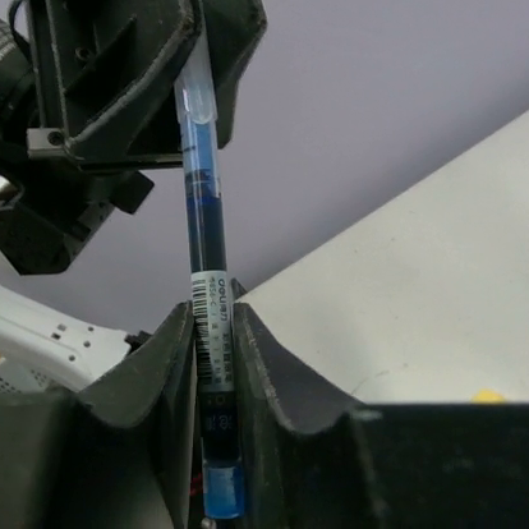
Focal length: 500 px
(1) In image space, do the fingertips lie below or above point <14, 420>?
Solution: Above.
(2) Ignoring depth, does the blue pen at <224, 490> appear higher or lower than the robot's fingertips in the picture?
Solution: Lower.
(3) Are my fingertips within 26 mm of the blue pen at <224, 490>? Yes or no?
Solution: No.
